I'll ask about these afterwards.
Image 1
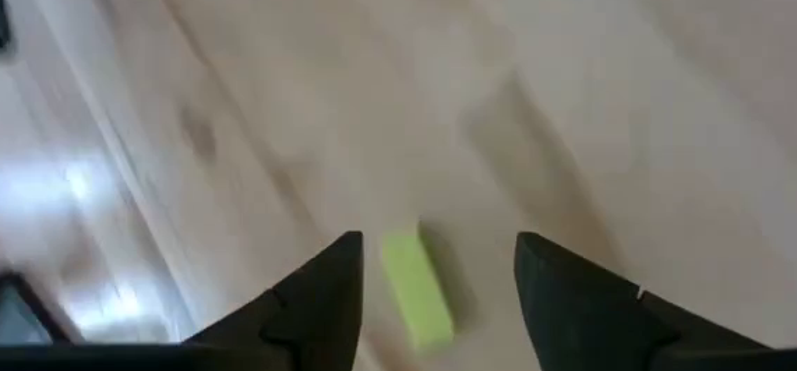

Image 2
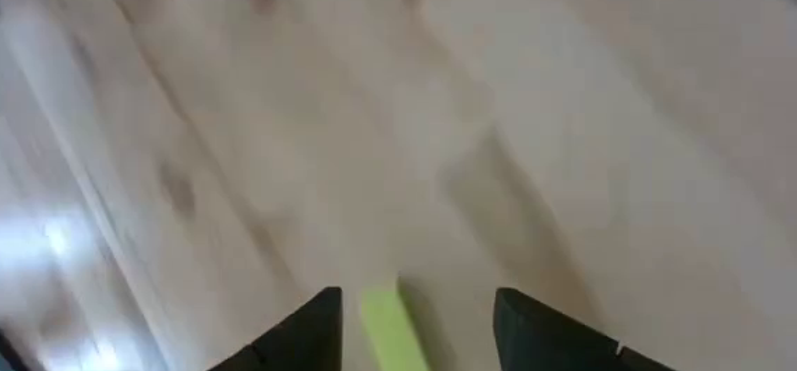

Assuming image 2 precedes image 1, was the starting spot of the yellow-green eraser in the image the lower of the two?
yes
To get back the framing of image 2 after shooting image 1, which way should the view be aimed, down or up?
up
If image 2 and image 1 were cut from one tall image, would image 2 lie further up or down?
up
